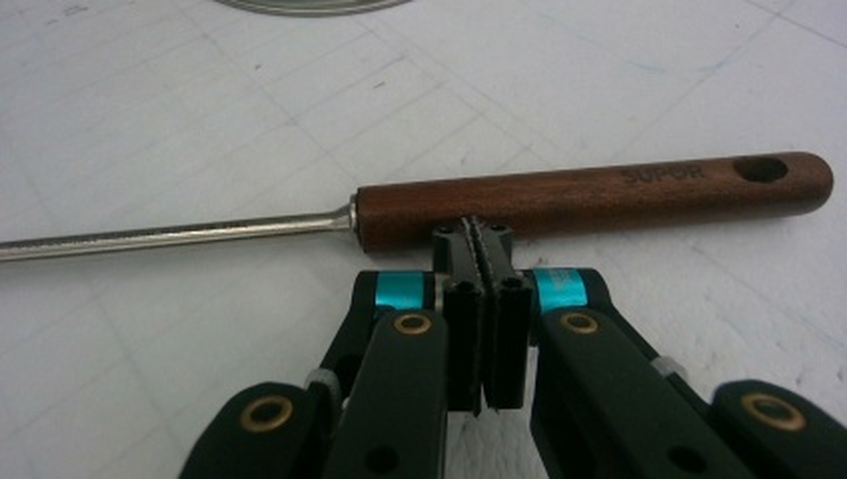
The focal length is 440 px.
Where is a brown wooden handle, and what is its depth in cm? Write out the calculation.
Position in the image: (690, 192)
Edges: (592, 167), (597, 229)
Size in pixels = sqrt((597 - 592)^2 + (229 - 167)^2) = 62 px
Actual size: about 1.6 cm
Depth = focal length * actual size / size in pixels = 440 * 1.6 / 62 = 11.4 cm
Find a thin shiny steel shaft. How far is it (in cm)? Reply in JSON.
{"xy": [336, 220], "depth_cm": 11.6}
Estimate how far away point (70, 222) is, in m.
0.119
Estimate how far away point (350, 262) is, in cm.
11.1
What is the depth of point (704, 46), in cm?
16.0
